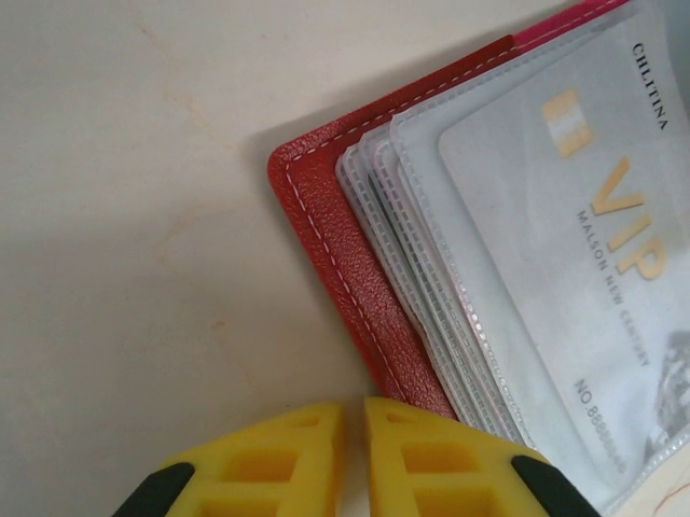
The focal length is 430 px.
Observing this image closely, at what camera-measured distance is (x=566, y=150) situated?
80 mm

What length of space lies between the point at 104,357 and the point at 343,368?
0.141 ft

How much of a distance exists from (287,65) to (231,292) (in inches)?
1.63

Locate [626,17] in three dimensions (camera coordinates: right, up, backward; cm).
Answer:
(5.6, 4.8, -8.4)

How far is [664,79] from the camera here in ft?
0.287

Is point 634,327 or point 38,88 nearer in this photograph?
point 38,88

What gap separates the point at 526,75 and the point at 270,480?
0.082 metres

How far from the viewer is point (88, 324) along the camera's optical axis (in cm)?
7.2

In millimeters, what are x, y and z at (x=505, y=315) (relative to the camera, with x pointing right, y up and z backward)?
(30, -11, -79)

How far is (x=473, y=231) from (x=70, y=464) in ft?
0.271

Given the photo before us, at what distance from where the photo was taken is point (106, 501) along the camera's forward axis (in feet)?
0.251

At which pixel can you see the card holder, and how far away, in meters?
(329,248), 0.076 meters

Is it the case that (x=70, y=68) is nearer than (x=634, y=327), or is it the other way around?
(x=70, y=68)

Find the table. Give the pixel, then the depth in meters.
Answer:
[140, 215], 0.072 meters

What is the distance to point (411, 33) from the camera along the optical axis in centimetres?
7.8

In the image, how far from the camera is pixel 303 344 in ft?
0.265

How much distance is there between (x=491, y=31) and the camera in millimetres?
81

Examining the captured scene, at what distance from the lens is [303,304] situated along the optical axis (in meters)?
0.080
